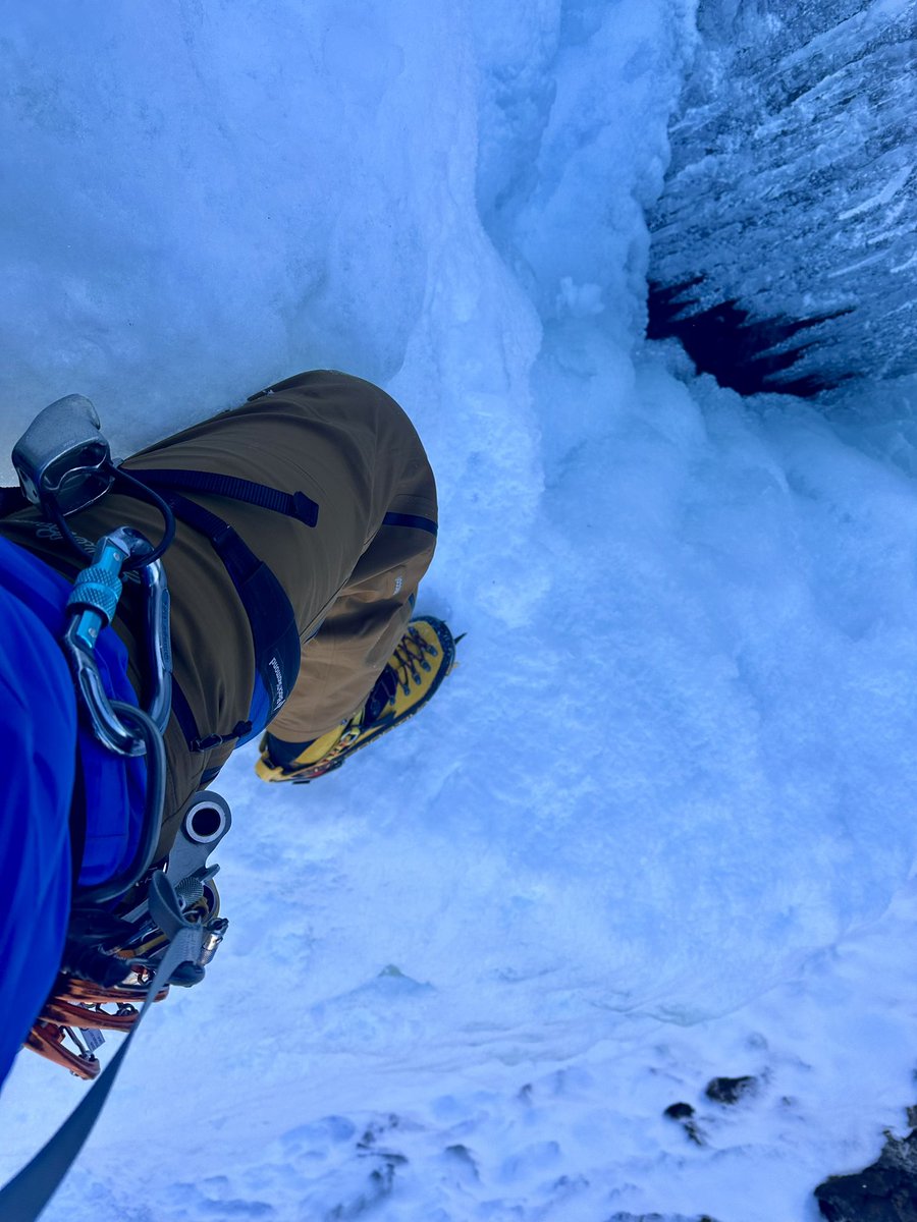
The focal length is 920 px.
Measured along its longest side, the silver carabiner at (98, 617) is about 11.0 cm.
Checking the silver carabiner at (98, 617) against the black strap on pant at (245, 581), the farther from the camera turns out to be the black strap on pant.
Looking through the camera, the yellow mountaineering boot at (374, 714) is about 107.0 cm away.
